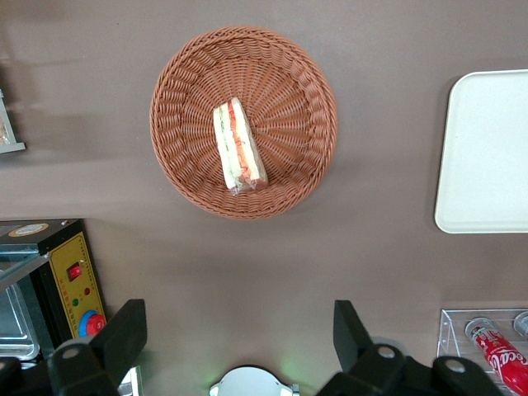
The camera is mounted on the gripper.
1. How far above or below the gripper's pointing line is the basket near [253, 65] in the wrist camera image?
up 0.209m
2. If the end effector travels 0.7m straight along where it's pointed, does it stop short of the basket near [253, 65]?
no
